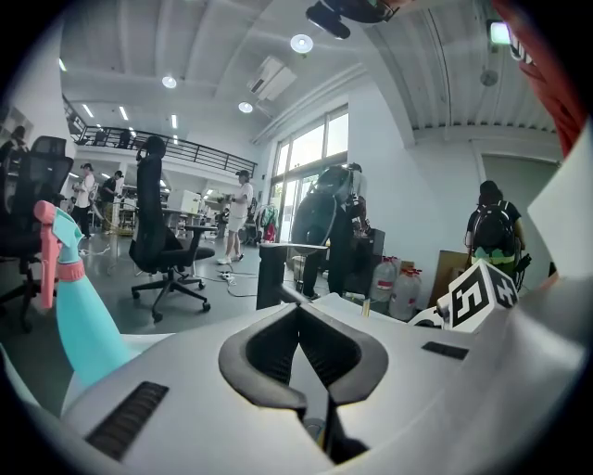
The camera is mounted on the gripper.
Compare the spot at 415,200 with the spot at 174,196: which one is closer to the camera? When the spot at 415,200 and the spot at 174,196 are compared by distance to the camera, the closer is the spot at 174,196.
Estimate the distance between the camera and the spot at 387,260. From the lens, the spot at 387,260 is about 1.74 meters away.
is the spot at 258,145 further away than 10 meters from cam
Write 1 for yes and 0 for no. 0
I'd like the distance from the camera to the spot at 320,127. The spot at 320,127 sits 4.09 meters from the camera.
